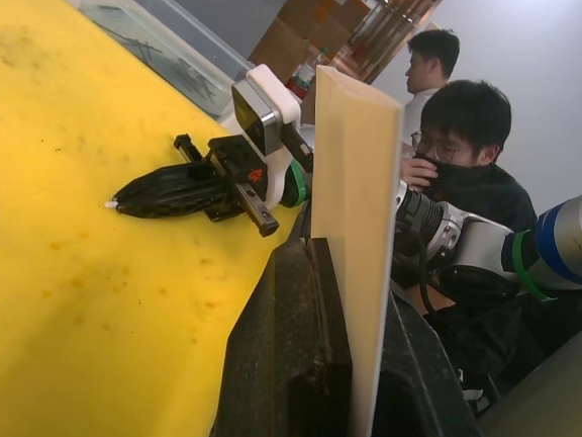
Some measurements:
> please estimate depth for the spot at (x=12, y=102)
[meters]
0.254 m
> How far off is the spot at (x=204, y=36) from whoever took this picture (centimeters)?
53.6 cm
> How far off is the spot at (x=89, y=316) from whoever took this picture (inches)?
7.3 in
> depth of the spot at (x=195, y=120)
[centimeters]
40.6 cm
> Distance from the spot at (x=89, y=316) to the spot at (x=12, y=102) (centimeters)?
16.3 cm
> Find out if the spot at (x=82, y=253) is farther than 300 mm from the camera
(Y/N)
N
